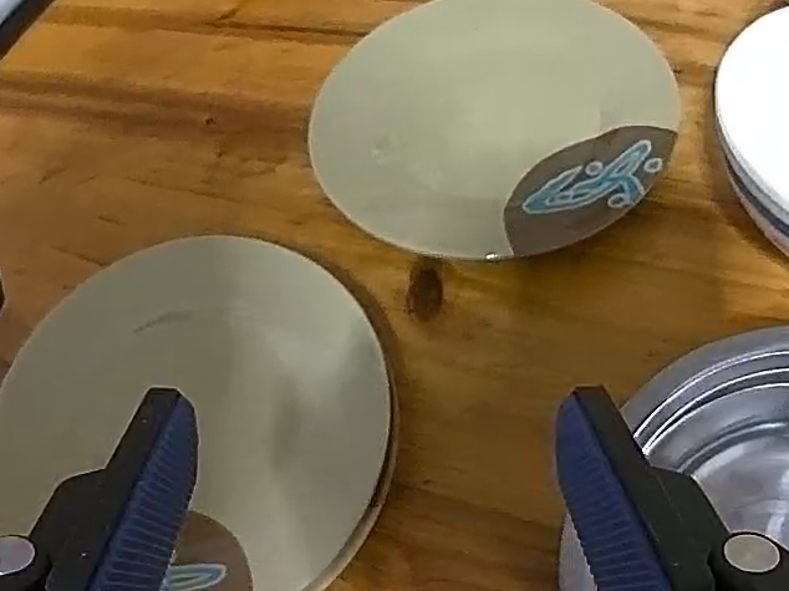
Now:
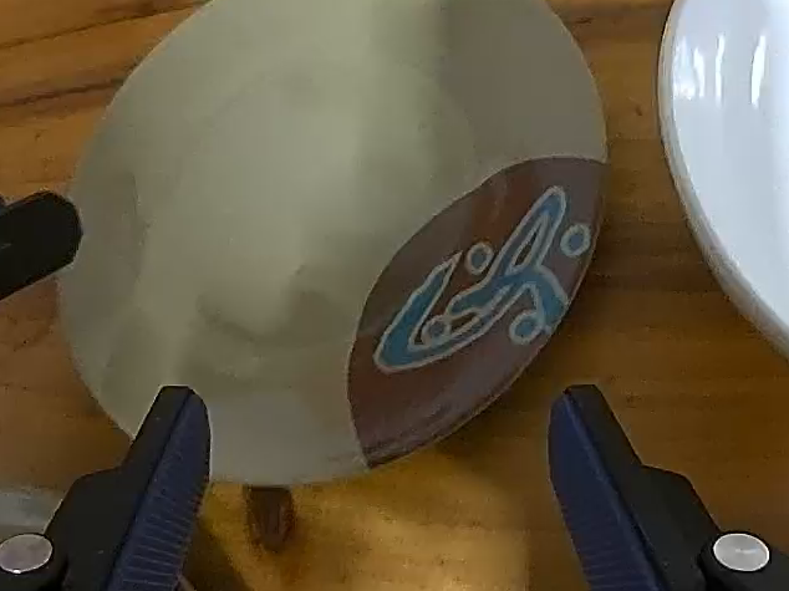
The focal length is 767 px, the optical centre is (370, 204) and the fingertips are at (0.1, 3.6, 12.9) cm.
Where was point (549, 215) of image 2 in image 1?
[640, 152]
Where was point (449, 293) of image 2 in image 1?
[574, 181]
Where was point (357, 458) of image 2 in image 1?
[508, 251]
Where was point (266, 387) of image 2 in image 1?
[449, 212]
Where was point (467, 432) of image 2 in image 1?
[575, 251]
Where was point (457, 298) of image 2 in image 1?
[578, 184]
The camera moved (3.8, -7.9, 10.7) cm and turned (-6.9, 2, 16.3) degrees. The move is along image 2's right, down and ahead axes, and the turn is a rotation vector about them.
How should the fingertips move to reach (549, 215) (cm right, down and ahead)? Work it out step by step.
Match in image 1: (640, 152)
Lens distortion: small
Corrected for the turn = (640, 152) rotated by (6.9, -2, -16.3) degrees = (577, -11)
Disparity in y = -11 - 215 = -226 px
Pixels from centre = -11 - 204 = -215 px
Depth = (focal length × move down - pixels from centre × move ahead) / disparity = (767 × (-7.9) - (-215) × 10.7) / (-226) = (-6059.3 - (-2300.5)) / (-226) = -3758.8 / (-226) = 16.6 cm
Right of the camera = (x - centre x) × depth / focal length = (549 - 370) × 16.6 / 767 = 3.9 cm
Down from the camera = (y - centre y) × depth / focal length = (215 - 204) × 16.6 / 767 = 0.2 cm
Offset = (right, down, depth) - fingertips = (3.9, 0.2, 16.6) - (0.1, 3.6, 12.9) = (3.8, -3.4, 3.7) cm
Is that point where the fingertips would close? no
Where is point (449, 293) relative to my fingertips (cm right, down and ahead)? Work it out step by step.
Match in image 1: (574, 181)
Lens distortion: small
Corrected for the turn = (574, 181) rotated by (6.9, -2, -16.3) degrees = (521, 36)
Disparity in y = 36 - 293 = -257 px
Pixels from centre = 36 - 204 = -168 px
Depth = (focal length × move down - pixels from centre × move ahead) / disparity = (767 × (-7.9) - (-168) × 10.7) / (-257) = (-6059.3 - (-1797.6)) / (-257) = -4261.7 / (-257) = 16.6 cm
Right of the camera = (x - centre x) × depth / focal length = (449 - 370) × 16.6 / 767 = 1.7 cm
Down from the camera = (y - centre y) × depth / focal length = (293 - 204) × 16.6 / 767 = 1.9 cm
Offset = (right, down, depth) - fingertips = (1.7, 1.9, 16.6) - (0.1, 3.6, 12.9) = (1.6, -1.7, 3.7) cm
Is that point where the fingertips would close? no
